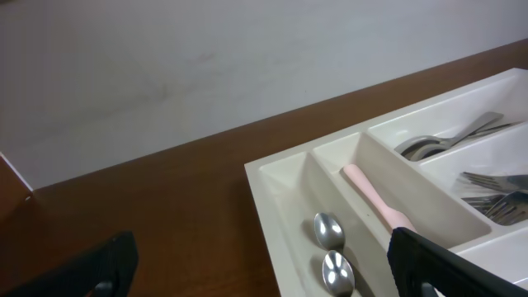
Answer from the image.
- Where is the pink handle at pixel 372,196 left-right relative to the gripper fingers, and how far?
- Close to 129 mm to the right.
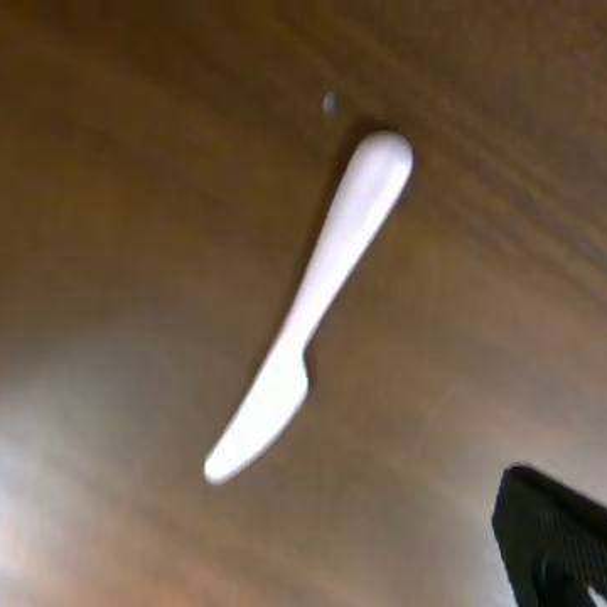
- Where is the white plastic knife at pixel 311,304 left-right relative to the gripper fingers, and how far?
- Close to 30 mm to the right.
